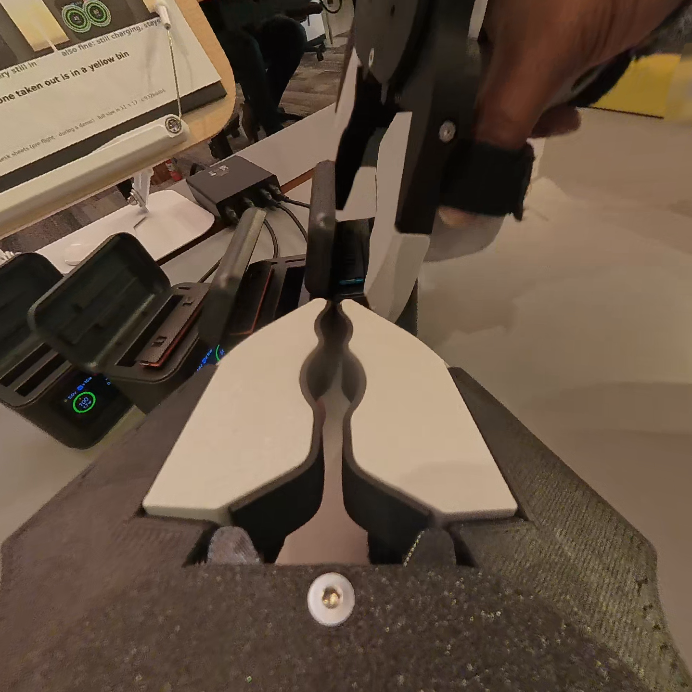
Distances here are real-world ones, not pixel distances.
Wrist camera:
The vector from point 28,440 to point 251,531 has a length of 0.260m.
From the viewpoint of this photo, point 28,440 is 0.246m away.
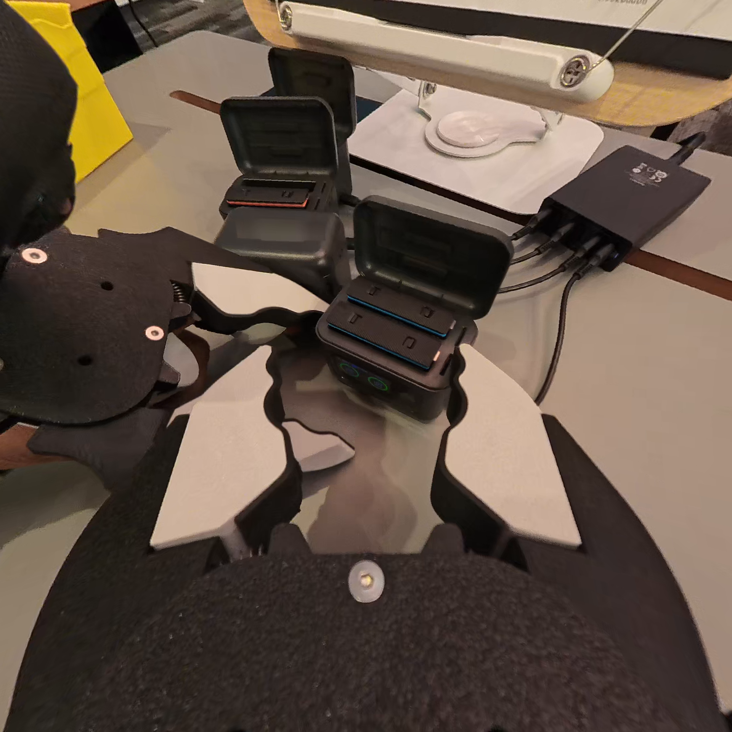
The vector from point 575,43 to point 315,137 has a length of 0.149m.
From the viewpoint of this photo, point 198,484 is 0.069m away.
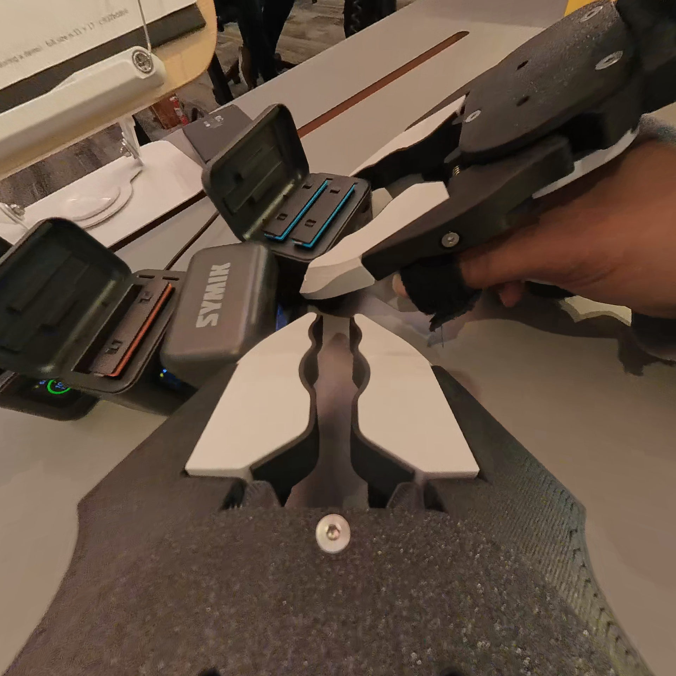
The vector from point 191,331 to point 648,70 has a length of 0.168m.
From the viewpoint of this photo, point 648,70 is 0.072m away.
